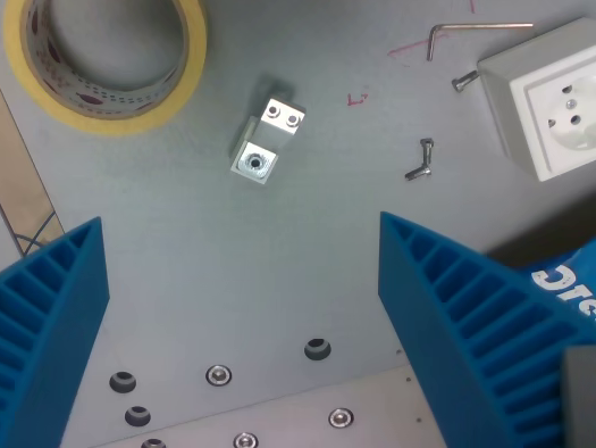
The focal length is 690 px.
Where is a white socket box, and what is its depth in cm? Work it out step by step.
Position in the image: (548, 110)
Edges: (533, 39), (579, 167)
Size in pixels = sqrt((579 - 533)^2 + (167 - 39)^2) = 136 px
True size ≈ 7.6 cm
Depth = focal length * true size / size in pixels = 690 * 7.6 / 136 = 38.6 cm
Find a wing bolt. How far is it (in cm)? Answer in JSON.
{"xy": [422, 159], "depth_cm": 42.3}
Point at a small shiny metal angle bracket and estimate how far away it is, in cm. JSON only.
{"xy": [267, 140], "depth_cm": 38.9}
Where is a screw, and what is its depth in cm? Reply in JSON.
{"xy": [463, 81], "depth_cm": 40.1}
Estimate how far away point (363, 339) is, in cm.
47.3
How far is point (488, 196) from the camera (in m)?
0.433
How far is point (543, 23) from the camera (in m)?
0.392
